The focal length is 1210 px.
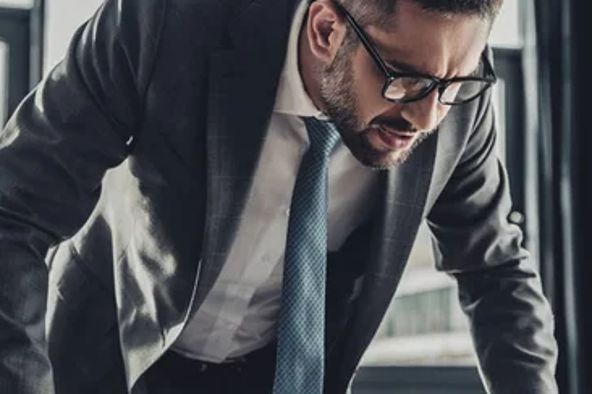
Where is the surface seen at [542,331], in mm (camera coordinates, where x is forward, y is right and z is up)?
(1454, 299, -163)

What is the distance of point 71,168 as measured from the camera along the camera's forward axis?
4.04 ft

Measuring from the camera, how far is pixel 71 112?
4.10ft

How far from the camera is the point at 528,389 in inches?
53.8

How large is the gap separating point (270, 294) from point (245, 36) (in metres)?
0.30

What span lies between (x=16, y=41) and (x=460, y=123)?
202cm

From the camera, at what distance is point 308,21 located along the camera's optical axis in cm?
140

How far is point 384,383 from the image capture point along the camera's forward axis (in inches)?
128

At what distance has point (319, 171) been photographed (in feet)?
4.29

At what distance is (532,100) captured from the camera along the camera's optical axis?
11.2 feet

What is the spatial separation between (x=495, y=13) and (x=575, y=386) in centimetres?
212

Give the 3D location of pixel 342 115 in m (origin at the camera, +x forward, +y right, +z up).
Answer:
(1.35, 0.05, 0.09)

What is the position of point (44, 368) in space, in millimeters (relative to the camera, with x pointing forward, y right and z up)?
(1082, -225, -154)

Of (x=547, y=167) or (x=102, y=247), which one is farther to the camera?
(x=547, y=167)

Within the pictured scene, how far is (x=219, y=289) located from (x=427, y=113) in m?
0.31

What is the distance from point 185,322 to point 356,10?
393 millimetres

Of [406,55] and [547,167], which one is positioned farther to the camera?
[547,167]

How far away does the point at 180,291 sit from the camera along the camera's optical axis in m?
1.27

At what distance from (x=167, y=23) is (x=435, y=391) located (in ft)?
7.11

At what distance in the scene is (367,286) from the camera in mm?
1372

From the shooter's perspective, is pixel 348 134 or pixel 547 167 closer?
pixel 348 134
